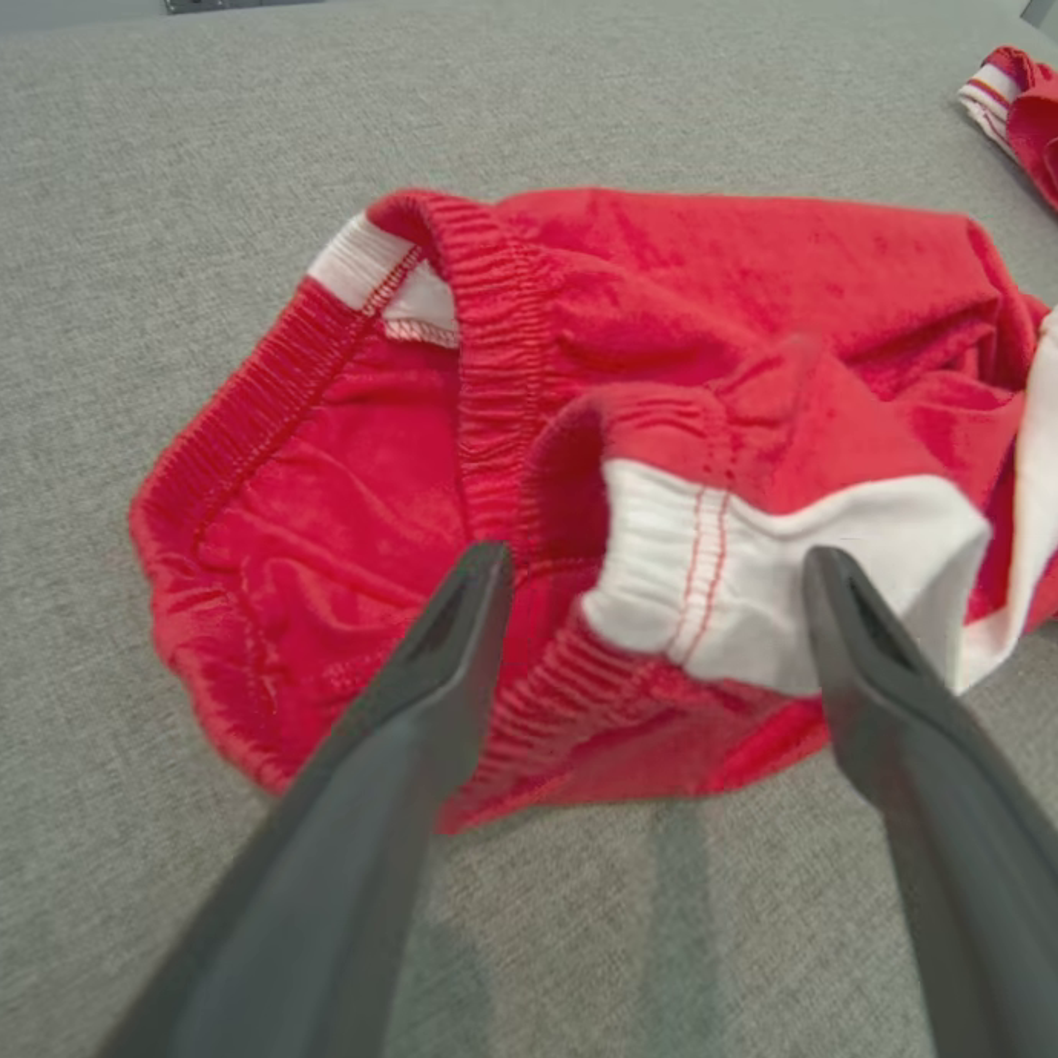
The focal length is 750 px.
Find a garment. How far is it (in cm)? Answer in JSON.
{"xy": [669, 388], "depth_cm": 10.7}
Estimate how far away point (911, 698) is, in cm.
7.8
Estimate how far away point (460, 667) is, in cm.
8.3
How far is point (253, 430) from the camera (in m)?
0.155
